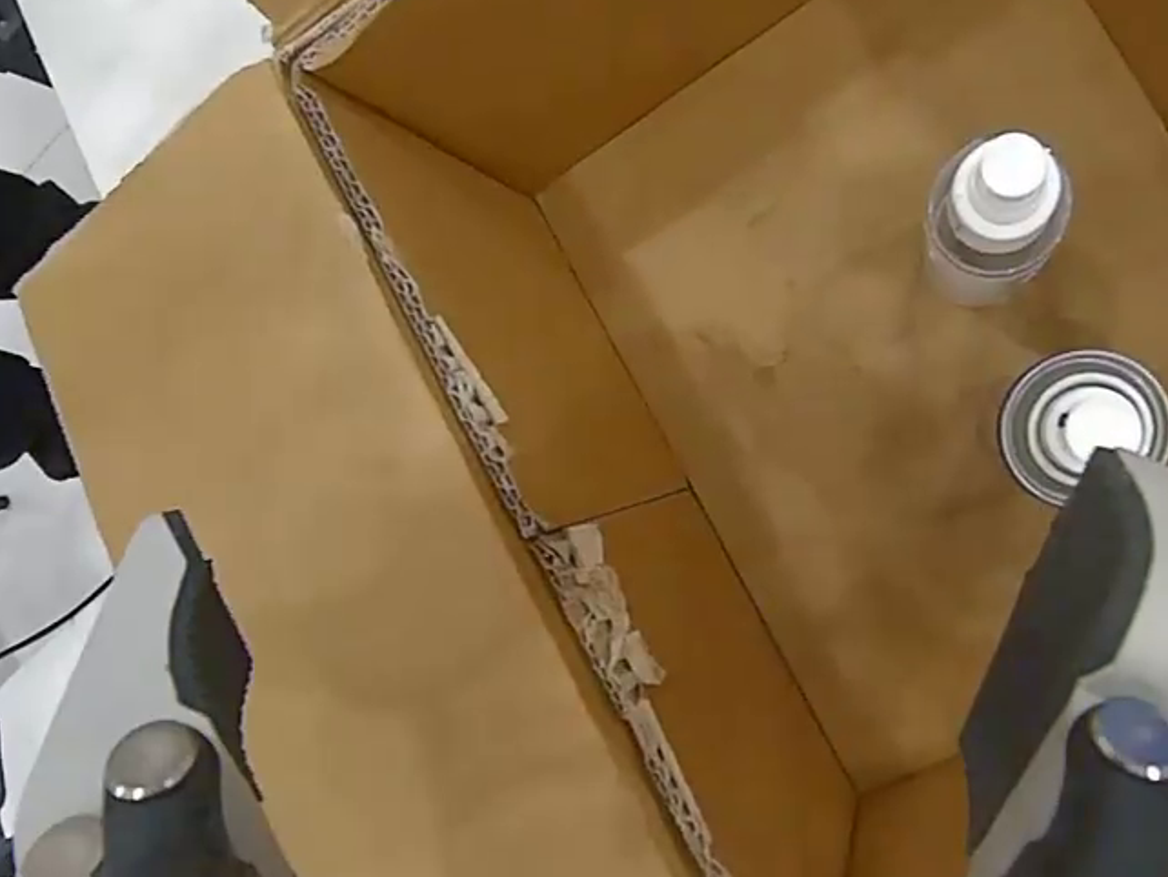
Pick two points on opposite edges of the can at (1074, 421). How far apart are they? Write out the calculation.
True size ≈ 4.7 cm
Edges: (1000, 453), (1163, 385)
Size in the image = √((1163 − 1000)² + (453 − 385)²) = 177 px
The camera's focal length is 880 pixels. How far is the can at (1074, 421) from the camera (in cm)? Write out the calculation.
Depth = focal length × true size ÷ size in the image = 880 × 4.7 ÷ 177 = 23.4 cm
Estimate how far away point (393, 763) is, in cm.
23.5
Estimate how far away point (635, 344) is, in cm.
37.2
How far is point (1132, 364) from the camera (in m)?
0.233
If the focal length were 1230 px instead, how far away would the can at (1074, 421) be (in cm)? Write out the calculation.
Depth = focal length × true size ÷ size in the image = 1230 × 4.7 ÷ 177 = 32.7 cm
